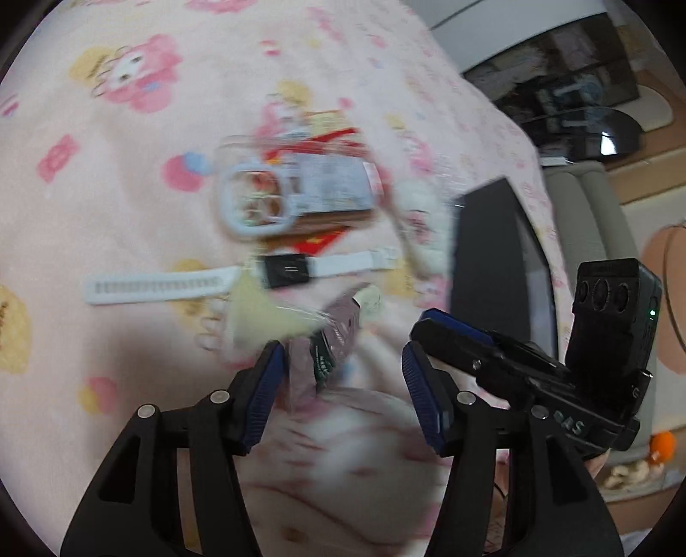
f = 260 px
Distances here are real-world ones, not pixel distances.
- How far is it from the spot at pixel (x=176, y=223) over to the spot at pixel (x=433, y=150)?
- About 38.0 centimetres.
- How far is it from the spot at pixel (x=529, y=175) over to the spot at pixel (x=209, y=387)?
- About 122.7 centimetres.
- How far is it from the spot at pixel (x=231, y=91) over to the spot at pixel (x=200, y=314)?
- About 17.2 centimetres.
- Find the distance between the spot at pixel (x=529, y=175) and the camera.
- About 83.4 centimetres.
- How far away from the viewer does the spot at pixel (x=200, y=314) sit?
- About 13.4 centimetres.
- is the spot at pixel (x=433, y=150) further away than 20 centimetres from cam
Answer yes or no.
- Yes.
